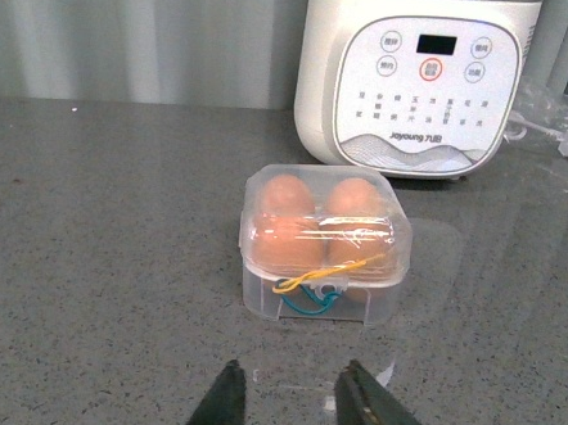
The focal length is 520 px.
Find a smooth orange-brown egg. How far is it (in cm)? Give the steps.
Location: (285, 195)
Opposite edges: (260, 195), (311, 195)
Size in pixels = 311 - 260 = 51 px
Actual size ≈ 3.4 cm
Depth = focal length · actual size / size in pixels = 520 · 3.4 / 51 = 34.7 cm
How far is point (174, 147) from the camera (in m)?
0.566
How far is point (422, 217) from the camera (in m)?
0.443
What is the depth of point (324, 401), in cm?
25.8
